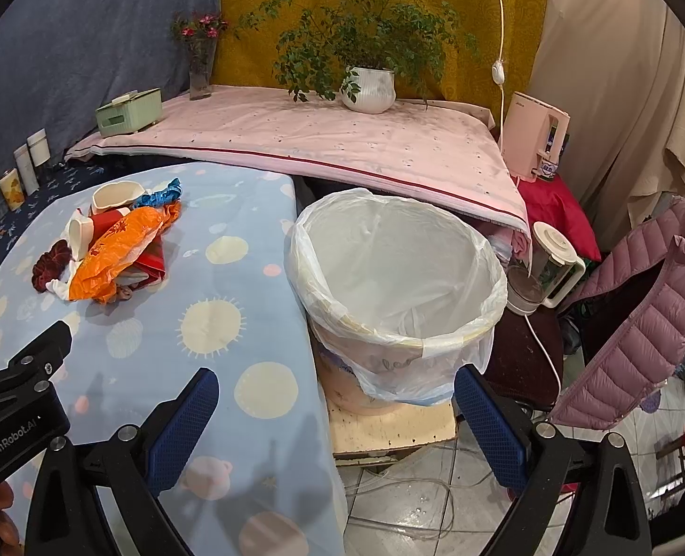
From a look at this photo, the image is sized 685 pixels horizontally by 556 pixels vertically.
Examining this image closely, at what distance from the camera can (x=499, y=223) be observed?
0.398m

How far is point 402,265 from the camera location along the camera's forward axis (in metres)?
0.463

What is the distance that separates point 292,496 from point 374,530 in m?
0.775

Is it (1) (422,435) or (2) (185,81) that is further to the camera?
(2) (185,81)

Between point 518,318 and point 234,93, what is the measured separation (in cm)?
129.7

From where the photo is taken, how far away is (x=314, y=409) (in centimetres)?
20.9

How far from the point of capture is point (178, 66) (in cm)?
90.0

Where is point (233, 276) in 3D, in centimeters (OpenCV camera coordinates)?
(-11.5, -0.3, 29.4)

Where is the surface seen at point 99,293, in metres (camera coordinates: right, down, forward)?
(-0.231, 0.012, 0.207)

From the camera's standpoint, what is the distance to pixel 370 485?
0.729 metres

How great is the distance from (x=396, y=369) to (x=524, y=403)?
482 mm

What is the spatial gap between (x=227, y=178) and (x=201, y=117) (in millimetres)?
431

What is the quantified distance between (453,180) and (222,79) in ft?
4.005

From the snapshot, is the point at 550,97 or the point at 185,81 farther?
the point at 185,81

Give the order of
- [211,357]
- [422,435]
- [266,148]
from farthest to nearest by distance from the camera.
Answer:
[266,148] > [422,435] > [211,357]

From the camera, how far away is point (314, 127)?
59.4 centimetres

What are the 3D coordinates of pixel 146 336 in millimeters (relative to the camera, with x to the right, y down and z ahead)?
(-189, 55, 230)

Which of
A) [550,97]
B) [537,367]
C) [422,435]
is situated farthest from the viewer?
[550,97]

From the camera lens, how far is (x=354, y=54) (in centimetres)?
68.0

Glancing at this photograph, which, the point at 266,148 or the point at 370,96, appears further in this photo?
the point at 370,96

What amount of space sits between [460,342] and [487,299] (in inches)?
3.04

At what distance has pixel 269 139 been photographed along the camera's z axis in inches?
20.00

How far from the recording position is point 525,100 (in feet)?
1.811
